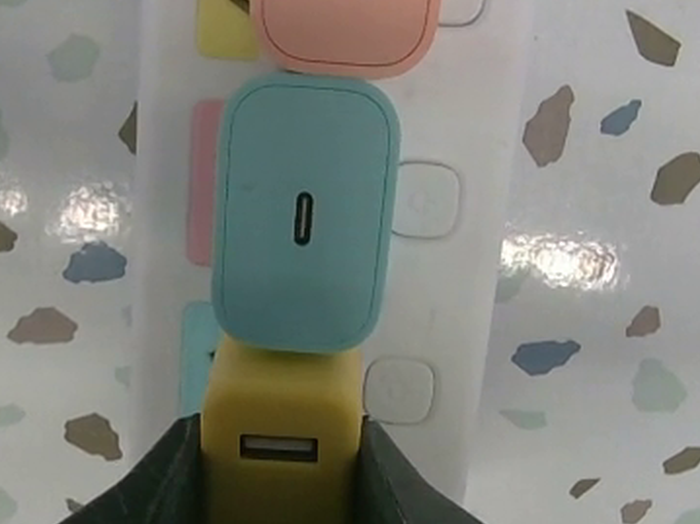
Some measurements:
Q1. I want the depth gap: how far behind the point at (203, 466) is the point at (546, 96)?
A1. 9.2 centimetres

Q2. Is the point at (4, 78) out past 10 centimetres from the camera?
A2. yes

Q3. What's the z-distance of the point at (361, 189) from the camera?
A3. 12.3 centimetres

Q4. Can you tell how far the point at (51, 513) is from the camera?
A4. 23.9 centimetres

